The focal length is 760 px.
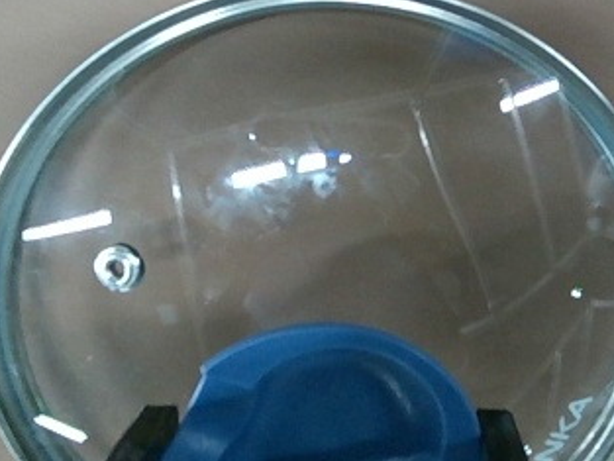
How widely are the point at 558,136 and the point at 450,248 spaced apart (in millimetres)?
37

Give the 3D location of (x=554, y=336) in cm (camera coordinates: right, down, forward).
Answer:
(6.2, 2.6, 18.8)

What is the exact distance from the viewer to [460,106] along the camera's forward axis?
17.2 cm

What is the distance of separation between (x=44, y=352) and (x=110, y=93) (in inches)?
2.79

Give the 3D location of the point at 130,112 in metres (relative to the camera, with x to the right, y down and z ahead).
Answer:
(-0.041, -0.028, 0.180)

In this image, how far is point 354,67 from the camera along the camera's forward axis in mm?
171

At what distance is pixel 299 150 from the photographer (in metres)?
0.18

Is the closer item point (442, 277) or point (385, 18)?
point (385, 18)

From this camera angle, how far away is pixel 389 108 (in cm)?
17.4

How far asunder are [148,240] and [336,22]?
71mm

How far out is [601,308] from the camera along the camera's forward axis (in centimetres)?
18.3

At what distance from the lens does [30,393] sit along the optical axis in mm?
201

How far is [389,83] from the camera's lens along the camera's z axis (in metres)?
0.17

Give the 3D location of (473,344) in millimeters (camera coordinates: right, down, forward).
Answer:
(42, 28, 191)

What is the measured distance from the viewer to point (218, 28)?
171 mm

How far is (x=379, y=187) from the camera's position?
18.1 cm

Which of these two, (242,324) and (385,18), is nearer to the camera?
(385,18)

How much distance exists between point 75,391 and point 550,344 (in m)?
0.12

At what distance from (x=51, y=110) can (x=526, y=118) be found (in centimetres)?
11.0

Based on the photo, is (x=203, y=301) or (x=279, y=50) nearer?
(x=279, y=50)

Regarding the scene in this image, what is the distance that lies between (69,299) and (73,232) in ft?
0.06
